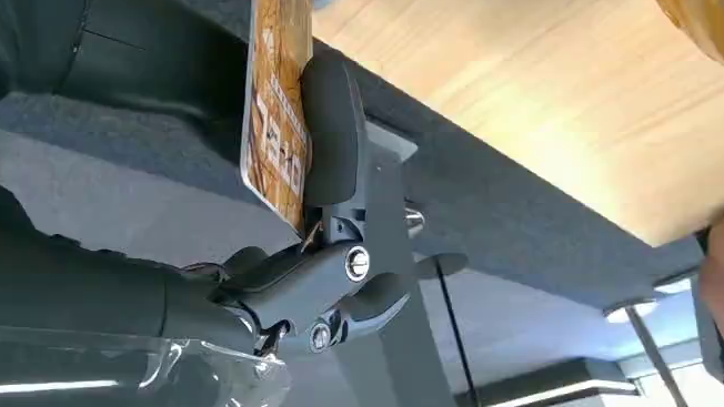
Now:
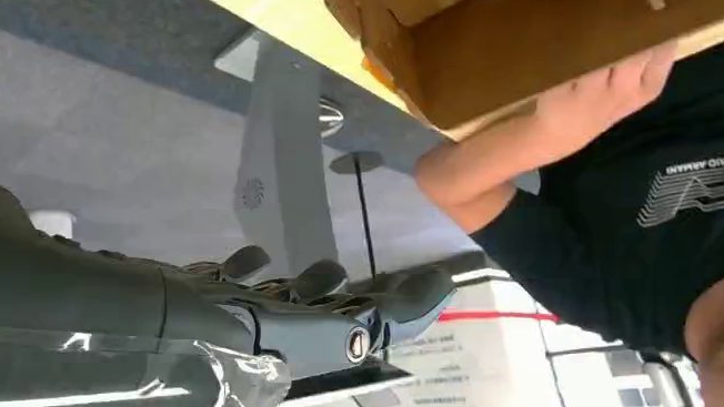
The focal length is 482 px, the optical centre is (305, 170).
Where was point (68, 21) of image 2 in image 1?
[149, 143]
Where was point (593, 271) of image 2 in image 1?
out of view
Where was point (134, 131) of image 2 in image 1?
[209, 247]
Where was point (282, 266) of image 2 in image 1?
[389, 397]
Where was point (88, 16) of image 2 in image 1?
[168, 136]
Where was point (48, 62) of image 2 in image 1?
[128, 184]
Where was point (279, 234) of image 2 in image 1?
[381, 357]
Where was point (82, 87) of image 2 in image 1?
[160, 206]
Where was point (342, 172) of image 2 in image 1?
[426, 276]
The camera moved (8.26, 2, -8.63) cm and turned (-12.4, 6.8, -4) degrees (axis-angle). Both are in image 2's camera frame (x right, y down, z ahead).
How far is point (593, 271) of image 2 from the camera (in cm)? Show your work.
Match in image 1: out of view, so can't triangulate
Estimated depth ≈ 67.2 cm
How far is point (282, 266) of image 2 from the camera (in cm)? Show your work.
Match in image 1: (389, 397)
Lens distortion: small
Corrected for the turn = (389, 397) rotated by (12.4, -6.8, 4) degrees = (316, 281)
Shift in x = 316 − 282 = 34 px
Pixels from centre = 316 − 305 = 11 px
Depth = (focal length × move right − pixels from centre × move ahead) / shift = (482 × 8.26 − 11 × (-8.63)) / 34 = (3981.32 − (-94.93)) / 34 = 4076.25 / 34 = 119.9 cm
